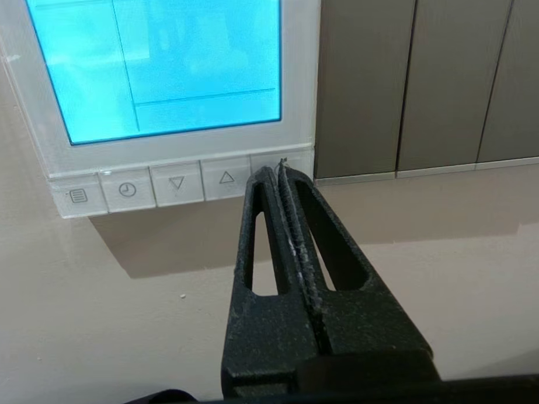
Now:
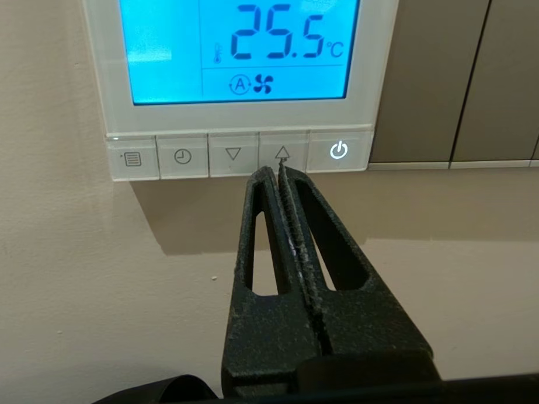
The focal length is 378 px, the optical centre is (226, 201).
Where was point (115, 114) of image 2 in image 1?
[55, 155]
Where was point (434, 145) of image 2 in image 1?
[378, 157]
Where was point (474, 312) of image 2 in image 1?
[446, 308]
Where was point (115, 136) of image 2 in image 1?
[57, 176]
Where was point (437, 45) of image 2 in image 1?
[367, 62]
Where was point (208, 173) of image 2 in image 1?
[155, 202]
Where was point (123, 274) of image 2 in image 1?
[92, 299]
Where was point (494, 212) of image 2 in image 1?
[453, 211]
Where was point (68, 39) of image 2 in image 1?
[4, 84]
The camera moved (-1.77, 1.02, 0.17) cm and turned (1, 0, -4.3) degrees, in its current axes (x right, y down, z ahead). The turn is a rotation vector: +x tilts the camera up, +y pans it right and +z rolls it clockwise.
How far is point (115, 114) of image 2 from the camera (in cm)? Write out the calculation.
Same point in image 1: (55, 155)
Lens distortion: small
Corrected for the turn = (55, 155) rotated by (-1, 0, 4.3) degrees = (59, 149)
Disparity in x = 59 − 115 = -56 px
Pixels from centre = 59 − 226 = -167 px
Depth = (focal length × move right − pixels from centre × move ahead) / disparity = (378 × (-1.77) − (-167) × 0.17) / (-56) = (-669.06 − (-28.39)) / (-56) = -640.67 / (-56) = 11.4 cm
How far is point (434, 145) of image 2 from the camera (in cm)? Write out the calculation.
Same point in image 1: (378, 157)
Lens distortion: small
Corrected for the turn = (378, 157) rotated by (-1, 0, 4.3) degrees = (380, 175)
Disparity in x = 380 − 434 = -54 px
Pixels from centre = 380 − 226 = 154 px
Depth = (focal length × move right − pixels from centre × move ahead) / disparity = (378 × (-1.77) − 154 × 0.17) / (-54) = (-669.06 − 26.18) / (-54) = -695.24 / (-54) = 12.9 cm
